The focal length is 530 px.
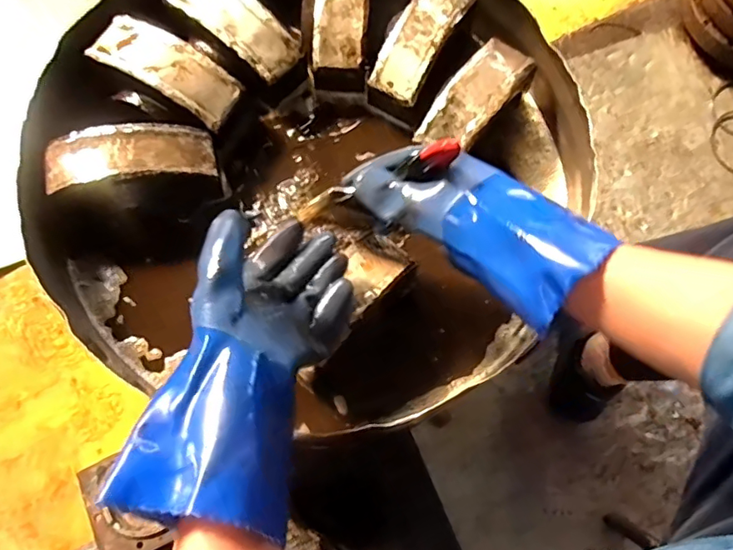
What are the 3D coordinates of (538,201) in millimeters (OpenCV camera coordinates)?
(125, -52, 386)

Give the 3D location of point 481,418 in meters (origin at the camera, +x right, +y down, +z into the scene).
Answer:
(0.176, 0.221, 0.792)

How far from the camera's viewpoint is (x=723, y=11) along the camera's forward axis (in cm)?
87.2

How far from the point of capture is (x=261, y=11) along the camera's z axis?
57.8 cm

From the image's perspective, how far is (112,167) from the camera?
0.51m

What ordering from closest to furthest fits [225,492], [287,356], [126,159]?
[225,492]
[287,356]
[126,159]

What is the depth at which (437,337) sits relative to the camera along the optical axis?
55.3 cm

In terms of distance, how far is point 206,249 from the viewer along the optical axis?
35.8 cm

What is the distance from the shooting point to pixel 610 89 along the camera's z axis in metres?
0.93

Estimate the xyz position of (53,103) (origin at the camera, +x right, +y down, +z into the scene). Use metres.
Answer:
(-0.307, -0.167, 0.539)

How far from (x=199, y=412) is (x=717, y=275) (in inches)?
12.70

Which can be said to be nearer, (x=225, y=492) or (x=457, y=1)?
(x=225, y=492)

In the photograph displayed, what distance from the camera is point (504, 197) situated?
390 millimetres

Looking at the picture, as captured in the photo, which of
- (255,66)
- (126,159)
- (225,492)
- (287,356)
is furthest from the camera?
(255,66)

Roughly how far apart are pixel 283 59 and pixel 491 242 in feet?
1.10

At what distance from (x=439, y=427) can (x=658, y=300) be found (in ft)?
1.67

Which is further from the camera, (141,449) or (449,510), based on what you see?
(449,510)

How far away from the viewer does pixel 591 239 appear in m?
0.35

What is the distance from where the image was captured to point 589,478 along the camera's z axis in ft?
2.55

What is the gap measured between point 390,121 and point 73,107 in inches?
12.78

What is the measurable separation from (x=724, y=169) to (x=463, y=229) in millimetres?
744

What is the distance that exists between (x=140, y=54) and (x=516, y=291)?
443 mm

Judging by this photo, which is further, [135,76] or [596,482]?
[596,482]
